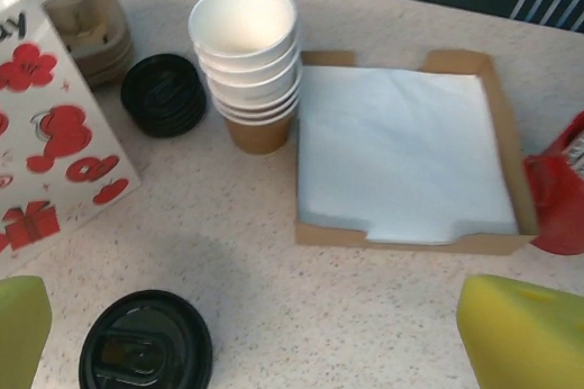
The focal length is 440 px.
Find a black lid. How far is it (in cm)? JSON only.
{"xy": [147, 349], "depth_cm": 28.4}
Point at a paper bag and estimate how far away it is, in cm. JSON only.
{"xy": [45, 163], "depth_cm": 37.5}
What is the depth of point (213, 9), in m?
0.380
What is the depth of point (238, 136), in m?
0.459
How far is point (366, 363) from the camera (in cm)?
37.6
